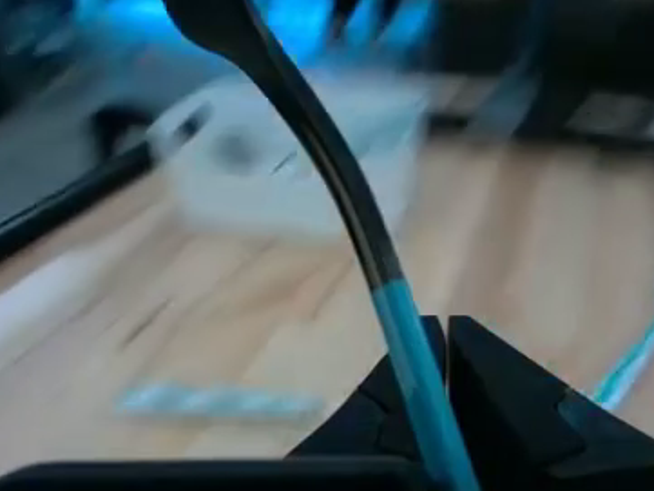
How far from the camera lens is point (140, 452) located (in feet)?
0.966

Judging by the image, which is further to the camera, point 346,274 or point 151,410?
point 346,274

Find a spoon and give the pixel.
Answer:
[296, 111]

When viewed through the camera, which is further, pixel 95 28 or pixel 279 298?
pixel 95 28

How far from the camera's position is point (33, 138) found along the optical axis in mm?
3006

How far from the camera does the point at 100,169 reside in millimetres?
550

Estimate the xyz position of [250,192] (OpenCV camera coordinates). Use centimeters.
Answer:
(-5.5, -3.9, 44.5)

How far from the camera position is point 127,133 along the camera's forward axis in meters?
0.617

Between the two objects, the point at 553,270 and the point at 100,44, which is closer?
the point at 553,270

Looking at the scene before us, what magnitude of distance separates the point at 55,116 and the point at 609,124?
10.600ft

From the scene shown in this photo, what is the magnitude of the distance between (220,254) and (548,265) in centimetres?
23.8

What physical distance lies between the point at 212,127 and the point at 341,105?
0.380 ft

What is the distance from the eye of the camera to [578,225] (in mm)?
447

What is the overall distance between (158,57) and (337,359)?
13.775ft

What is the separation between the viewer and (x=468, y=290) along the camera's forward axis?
0.385m

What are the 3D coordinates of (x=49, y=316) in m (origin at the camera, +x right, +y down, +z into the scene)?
(-0.175, 0.045, 0.393)

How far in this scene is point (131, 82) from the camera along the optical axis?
3688mm

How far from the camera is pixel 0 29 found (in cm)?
312.2
